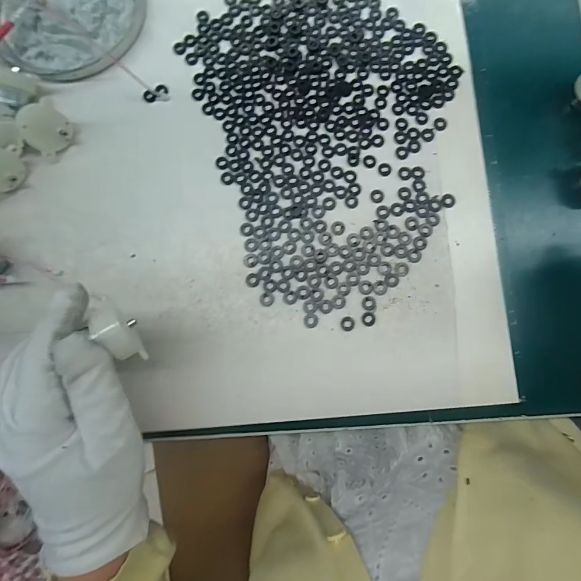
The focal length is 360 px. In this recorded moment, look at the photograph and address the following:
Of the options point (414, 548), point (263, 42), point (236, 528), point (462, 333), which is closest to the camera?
point (414, 548)

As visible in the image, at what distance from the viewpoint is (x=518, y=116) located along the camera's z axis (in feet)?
0.830

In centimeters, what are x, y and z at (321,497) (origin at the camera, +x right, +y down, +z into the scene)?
(2.8, 16.7, 30.4)

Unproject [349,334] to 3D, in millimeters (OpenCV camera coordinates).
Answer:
(44, 31, 257)

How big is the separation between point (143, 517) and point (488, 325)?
259mm

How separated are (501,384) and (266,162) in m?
0.241

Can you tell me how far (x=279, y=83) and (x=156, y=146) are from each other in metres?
0.111

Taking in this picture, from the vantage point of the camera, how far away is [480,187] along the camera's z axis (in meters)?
0.250

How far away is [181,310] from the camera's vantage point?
0.281m

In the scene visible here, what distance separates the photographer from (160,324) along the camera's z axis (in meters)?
0.280

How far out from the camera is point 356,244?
10.31 inches

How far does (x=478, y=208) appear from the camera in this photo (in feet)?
0.820

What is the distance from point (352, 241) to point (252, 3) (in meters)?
0.219

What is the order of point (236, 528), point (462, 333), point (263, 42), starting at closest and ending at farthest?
point (462, 333)
point (263, 42)
point (236, 528)

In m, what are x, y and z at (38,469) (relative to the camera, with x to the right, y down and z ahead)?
(-0.122, 0.087, 0.203)

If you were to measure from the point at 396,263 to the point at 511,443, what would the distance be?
0.182 metres

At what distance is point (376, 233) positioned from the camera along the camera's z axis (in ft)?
0.853

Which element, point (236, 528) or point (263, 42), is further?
point (236, 528)

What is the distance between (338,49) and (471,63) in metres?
0.108

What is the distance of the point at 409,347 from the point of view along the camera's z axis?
0.824ft

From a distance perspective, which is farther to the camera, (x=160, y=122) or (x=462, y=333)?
(x=160, y=122)

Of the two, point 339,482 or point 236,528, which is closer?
point 339,482

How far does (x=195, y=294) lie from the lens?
11.06 inches
